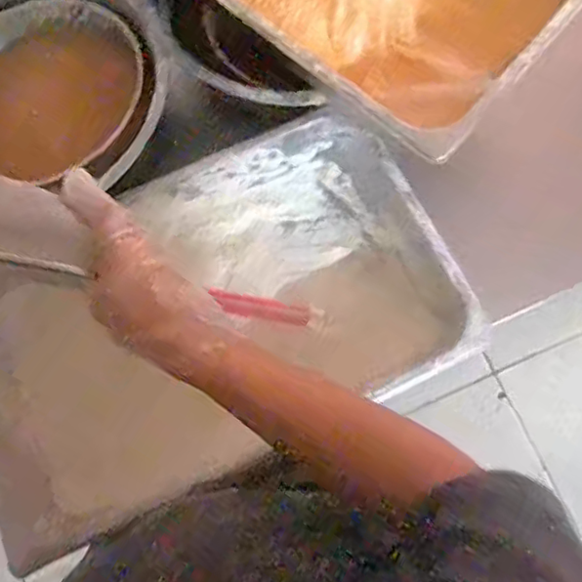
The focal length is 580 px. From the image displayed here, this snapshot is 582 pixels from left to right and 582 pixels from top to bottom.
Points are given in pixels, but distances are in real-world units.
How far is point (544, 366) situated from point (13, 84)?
1.380 m

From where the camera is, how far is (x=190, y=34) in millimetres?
657

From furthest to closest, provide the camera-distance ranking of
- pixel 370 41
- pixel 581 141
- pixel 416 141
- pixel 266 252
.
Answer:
1. pixel 581 141
2. pixel 266 252
3. pixel 370 41
4. pixel 416 141

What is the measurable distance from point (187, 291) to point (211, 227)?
26.5 cm

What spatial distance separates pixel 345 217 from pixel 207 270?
19.4 cm

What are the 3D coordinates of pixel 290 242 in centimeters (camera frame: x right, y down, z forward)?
(-0.1, -6.3, 75.0)

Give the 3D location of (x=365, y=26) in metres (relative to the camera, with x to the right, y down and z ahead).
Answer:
(0.083, -0.294, 0.619)

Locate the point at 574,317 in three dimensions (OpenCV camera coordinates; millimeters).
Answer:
(728, 64, 1534)

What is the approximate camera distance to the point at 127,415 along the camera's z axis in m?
0.703

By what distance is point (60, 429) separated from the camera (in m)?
0.680

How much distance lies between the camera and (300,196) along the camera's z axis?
0.768 metres

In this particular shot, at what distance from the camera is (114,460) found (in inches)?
27.27

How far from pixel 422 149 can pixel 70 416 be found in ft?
1.589

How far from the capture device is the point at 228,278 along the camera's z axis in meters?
0.732

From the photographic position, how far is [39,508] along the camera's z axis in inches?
26.01

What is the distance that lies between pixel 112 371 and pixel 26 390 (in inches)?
3.67

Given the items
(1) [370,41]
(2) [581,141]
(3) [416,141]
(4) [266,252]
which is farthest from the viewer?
(2) [581,141]

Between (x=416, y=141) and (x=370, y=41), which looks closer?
(x=416, y=141)

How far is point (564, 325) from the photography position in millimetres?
1548

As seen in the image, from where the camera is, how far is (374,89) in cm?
62.6

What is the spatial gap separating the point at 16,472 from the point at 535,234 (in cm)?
94.5

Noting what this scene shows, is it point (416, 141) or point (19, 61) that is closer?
point (416, 141)
